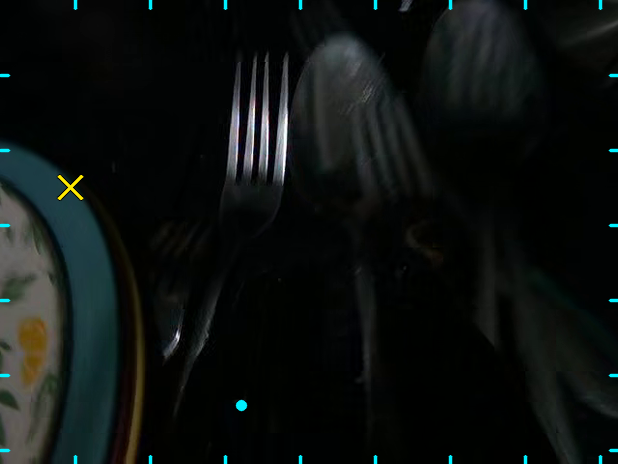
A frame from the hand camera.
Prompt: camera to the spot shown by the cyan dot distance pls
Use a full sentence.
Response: The spot shown by the cyan dot appears at a camera distance of 6.3 cm.

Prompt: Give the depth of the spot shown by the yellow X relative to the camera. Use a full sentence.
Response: The spot shown by the yellow X appears at a camera distance of 11.7 cm.

